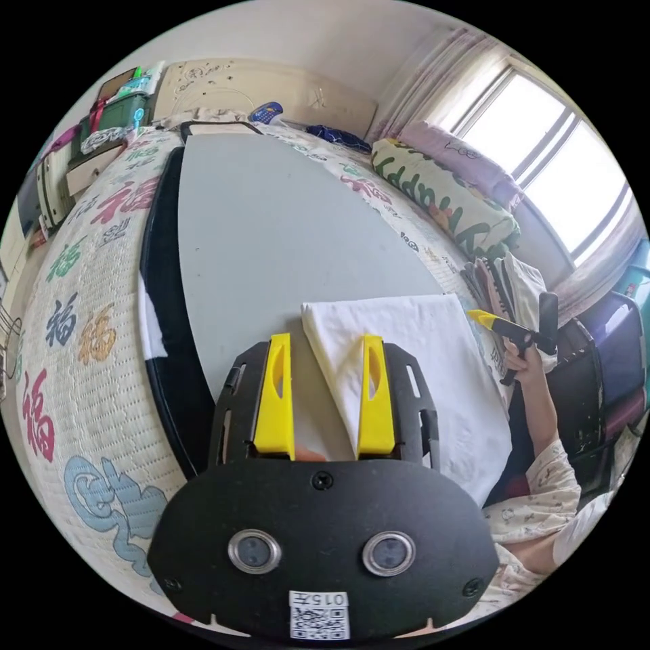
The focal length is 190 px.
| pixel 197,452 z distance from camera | 14.6 centimeters |
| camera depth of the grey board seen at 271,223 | 33.6 centimeters |
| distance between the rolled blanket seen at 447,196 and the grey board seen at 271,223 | 114.0 centimeters |
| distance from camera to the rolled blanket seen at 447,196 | 83.4 centimeters |
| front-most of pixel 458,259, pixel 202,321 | Pixel 202,321 |
